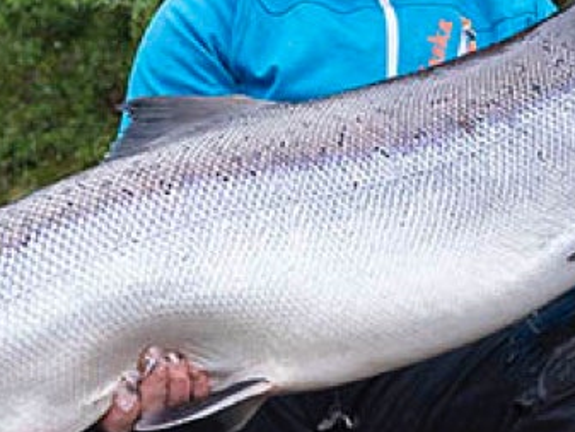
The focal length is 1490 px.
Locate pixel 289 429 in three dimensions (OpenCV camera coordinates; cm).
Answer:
(0, 45, 319)

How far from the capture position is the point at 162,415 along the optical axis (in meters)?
2.93

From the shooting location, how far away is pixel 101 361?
9.55 feet

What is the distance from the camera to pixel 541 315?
10.5ft

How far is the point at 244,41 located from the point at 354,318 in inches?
36.6

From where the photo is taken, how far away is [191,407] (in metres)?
2.91

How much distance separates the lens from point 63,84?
28.6 ft

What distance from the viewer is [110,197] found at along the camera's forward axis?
9.69 ft

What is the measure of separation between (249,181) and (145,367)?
0.42 m

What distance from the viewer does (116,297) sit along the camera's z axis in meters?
2.89

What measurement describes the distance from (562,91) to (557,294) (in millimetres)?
394

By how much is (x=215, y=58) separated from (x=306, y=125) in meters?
0.55

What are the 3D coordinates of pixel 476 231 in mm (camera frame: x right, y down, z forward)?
(362, 29, 2870)

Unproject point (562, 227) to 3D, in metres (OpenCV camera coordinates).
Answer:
(0.52, 0.02, 2.85)

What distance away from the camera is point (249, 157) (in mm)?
2979

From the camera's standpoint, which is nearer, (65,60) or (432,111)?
(432,111)

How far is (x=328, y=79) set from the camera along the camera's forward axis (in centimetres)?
349

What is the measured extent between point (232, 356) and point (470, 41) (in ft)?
3.66

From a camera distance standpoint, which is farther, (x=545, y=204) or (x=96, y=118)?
(x=96, y=118)

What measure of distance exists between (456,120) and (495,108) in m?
0.08
